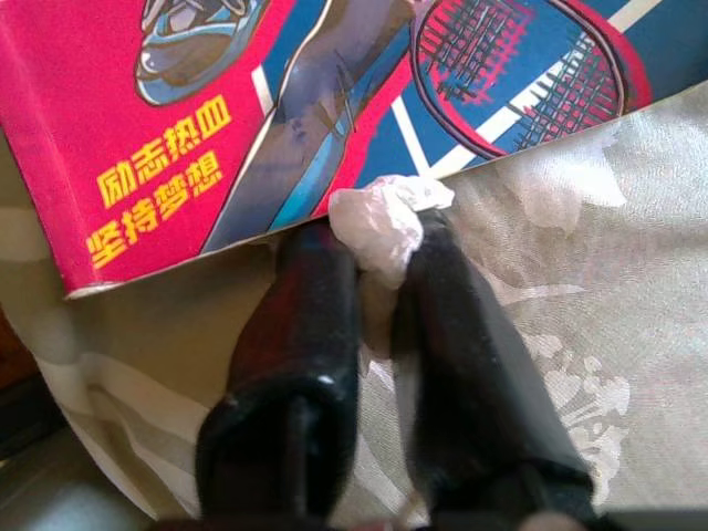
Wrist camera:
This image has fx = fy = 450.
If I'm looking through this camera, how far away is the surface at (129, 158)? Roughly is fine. About 84mm from the camera.
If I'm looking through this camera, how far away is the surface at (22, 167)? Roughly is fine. About 81mm from the camera.
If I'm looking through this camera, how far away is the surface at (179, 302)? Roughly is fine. About 93mm from the camera.
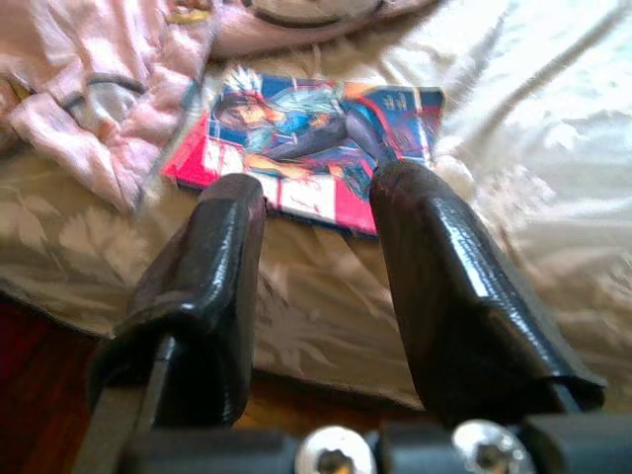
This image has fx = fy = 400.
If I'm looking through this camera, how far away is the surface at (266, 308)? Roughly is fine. About 334mm from the camera.
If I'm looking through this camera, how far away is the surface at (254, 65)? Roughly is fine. About 427mm from the camera.
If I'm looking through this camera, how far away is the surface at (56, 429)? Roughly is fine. About 697mm from the camera.
